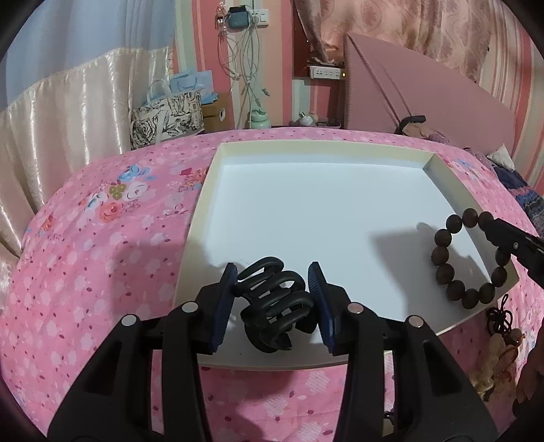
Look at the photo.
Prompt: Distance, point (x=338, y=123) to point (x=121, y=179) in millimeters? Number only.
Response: 967

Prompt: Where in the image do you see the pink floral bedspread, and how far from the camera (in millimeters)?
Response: (x=102, y=255), 167 millimeters

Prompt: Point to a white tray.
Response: (x=306, y=204)

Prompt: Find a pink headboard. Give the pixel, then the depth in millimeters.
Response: (x=425, y=99), 763 millimeters

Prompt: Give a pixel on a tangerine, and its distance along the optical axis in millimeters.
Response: No tangerine visible

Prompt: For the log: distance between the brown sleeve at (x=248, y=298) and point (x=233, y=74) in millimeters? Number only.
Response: Not in the image

